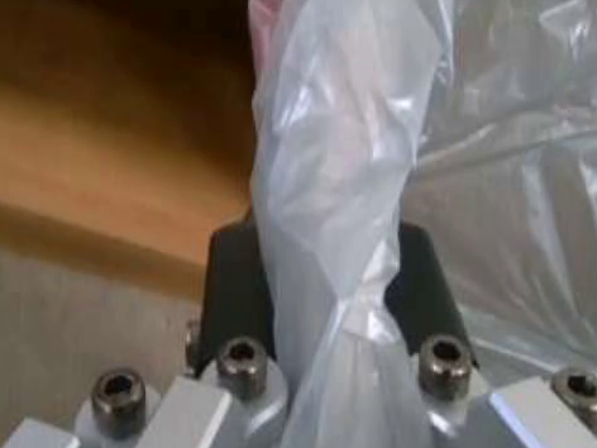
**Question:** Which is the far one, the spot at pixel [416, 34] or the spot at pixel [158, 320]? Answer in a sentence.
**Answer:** Of the spot at pixel [416, 34] and the spot at pixel [158, 320], the one with the larger depth is the spot at pixel [158, 320].

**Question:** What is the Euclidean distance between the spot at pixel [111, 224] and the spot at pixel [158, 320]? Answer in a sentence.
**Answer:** The straight-line distance between the spot at pixel [111, 224] and the spot at pixel [158, 320] is 8.8 cm.

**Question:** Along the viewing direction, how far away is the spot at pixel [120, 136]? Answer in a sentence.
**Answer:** The distance from the camera to the spot at pixel [120, 136] comes out to 51.4 cm.

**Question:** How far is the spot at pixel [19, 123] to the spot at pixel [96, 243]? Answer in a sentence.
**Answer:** As the crow flies, the spot at pixel [19, 123] to the spot at pixel [96, 243] is 9.3 cm.

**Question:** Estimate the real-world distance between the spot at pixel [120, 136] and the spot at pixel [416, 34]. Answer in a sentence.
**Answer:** distance from the spot at pixel [120, 136] to the spot at pixel [416, 34] is roughly 43.6 cm

